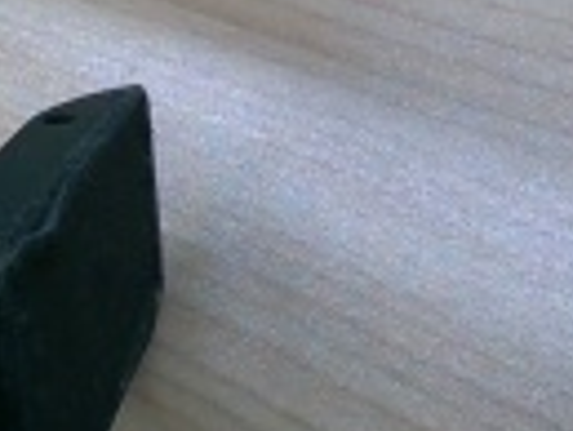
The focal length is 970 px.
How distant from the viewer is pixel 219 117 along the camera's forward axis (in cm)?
11.6

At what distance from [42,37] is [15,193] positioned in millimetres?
54

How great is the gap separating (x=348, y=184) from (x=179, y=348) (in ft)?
0.09

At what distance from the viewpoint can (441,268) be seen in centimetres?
10.6

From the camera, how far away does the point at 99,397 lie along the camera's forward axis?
8.1 cm

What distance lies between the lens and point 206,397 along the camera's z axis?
103 mm

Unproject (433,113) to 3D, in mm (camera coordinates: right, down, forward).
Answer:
(18, -12, 113)

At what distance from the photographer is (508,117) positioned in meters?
0.11

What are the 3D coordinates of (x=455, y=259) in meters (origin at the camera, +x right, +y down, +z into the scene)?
(0.019, 0.005, 0.106)

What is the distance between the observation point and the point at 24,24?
12.4 centimetres

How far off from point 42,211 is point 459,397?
0.05 meters

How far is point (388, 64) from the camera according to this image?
0.12 metres

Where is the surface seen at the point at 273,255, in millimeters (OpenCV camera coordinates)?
(-1, 4, 108)

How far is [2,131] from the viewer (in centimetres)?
11.8

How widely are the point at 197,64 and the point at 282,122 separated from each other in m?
0.01

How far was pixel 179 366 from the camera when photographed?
10.5 centimetres

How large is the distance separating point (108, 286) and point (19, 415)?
0.057 ft
